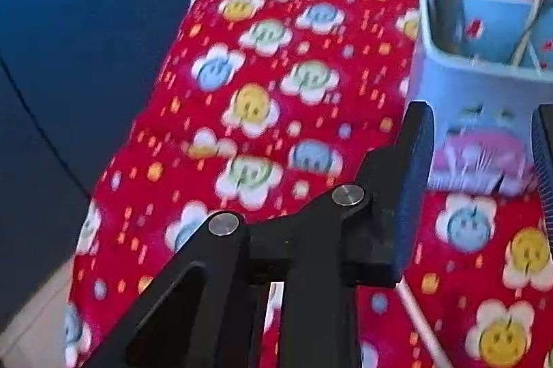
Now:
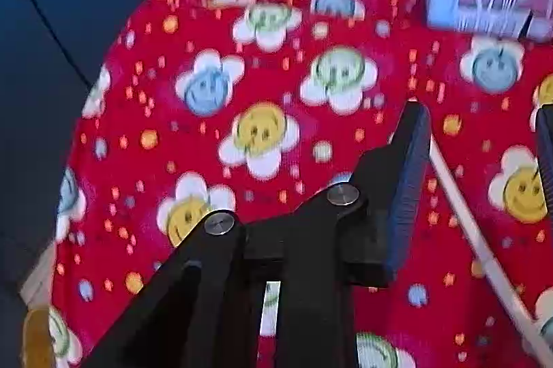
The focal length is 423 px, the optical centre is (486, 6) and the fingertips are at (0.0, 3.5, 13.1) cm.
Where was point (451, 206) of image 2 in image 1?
[431, 356]
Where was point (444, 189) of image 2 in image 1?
[425, 342]
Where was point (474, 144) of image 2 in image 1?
[450, 300]
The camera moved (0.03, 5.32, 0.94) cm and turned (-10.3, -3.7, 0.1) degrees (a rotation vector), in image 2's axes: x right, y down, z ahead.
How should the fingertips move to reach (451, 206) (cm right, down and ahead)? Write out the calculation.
In image 1: (431, 356)
Lens distortion: too large to triangulate
Depth ≈ 17.5 cm
Right of the camera ≈ -1.6 cm
Down from the camera ≈ 9.0 cm
Offset = (right, down, depth) - fingertips = (-1.6, 9.0, 17.5) - (0.0, 3.5, 13.1) = (-1.6, 5.5, 4.4) cm
If I closed now, would that point be between the fingertips? no
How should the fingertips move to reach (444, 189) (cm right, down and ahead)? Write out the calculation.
In image 1: (425, 342)
Lens distortion: too large to triangulate
Depth ≈ 17.8 cm
Right of the camera ≈ -1.9 cm
Down from the camera ≈ 8.3 cm
Offset = (right, down, depth) - fingertips = (-1.9, 8.3, 17.8) - (0.0, 3.5, 13.1) = (-1.9, 4.8, 4.7) cm
If I closed now, would that point be between the fingertips? no
